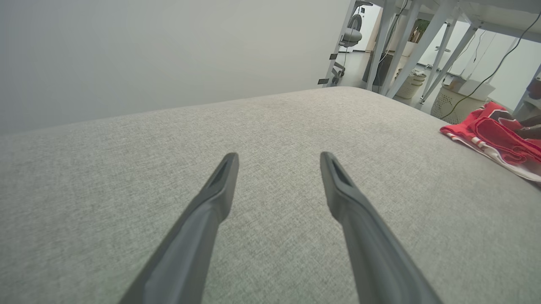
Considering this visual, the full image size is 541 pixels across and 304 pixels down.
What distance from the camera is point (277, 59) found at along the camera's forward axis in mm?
607

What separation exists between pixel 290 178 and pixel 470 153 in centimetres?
30.4

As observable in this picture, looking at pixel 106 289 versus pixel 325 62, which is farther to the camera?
pixel 325 62

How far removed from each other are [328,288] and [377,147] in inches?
7.17

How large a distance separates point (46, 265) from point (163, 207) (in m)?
0.056

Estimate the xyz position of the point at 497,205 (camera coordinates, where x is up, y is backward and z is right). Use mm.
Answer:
(-62, -196, 230)

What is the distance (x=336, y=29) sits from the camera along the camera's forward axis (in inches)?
27.48

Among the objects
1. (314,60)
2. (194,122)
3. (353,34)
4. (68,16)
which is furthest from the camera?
(353,34)

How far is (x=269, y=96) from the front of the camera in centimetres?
36.5

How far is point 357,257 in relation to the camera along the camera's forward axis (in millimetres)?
66

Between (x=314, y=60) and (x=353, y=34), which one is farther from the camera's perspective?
(x=353, y=34)

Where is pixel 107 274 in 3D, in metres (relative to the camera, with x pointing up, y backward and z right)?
(-0.059, -0.089, -0.073)

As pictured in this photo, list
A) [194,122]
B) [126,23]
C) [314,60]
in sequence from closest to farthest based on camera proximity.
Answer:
[194,122] < [126,23] < [314,60]

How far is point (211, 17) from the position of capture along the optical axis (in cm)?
43.3

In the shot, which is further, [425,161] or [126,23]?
[126,23]

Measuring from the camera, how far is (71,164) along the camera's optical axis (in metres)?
0.140

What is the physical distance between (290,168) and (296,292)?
94mm

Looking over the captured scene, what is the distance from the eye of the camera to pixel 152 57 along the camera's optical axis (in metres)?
0.405

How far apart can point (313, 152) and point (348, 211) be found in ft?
0.430

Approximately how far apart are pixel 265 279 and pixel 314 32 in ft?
2.286

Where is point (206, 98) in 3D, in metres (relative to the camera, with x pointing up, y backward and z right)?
(0.120, -0.527, -0.162)

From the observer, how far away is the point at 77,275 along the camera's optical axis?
86 millimetres

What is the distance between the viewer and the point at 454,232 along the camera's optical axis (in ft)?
0.500
